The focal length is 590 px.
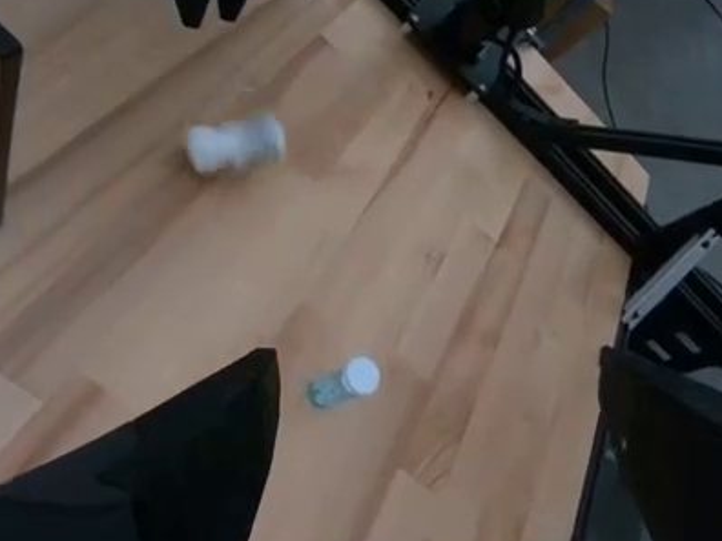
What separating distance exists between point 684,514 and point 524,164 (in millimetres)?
663

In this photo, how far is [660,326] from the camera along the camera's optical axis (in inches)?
31.96

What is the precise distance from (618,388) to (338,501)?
0.365 m

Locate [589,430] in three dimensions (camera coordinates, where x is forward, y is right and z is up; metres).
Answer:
(0.599, 0.239, -0.167)

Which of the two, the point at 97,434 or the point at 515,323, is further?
the point at 515,323

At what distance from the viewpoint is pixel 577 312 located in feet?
2.161

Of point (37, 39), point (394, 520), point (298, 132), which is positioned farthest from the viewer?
point (298, 132)

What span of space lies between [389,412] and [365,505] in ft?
0.247

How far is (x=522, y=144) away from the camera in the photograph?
717 millimetres

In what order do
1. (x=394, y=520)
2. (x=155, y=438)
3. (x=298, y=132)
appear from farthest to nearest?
(x=298, y=132)
(x=394, y=520)
(x=155, y=438)

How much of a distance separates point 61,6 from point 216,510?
0.427m

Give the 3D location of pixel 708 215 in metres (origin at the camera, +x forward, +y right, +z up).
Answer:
(0.682, 0.417, 0.066)

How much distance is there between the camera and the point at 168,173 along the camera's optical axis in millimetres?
451

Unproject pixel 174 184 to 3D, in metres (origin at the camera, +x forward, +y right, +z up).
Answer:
(0.450, -0.139, 0.064)

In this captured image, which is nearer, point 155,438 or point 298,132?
point 155,438

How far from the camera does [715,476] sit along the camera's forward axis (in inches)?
2.86

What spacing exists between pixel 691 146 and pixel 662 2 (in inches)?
143.92

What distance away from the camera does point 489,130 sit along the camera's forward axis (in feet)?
2.274

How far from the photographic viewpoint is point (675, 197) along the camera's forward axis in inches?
105.39

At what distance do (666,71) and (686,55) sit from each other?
1.340 feet

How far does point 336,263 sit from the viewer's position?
504 millimetres

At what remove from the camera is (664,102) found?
3065mm

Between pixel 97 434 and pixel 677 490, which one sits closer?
pixel 677 490
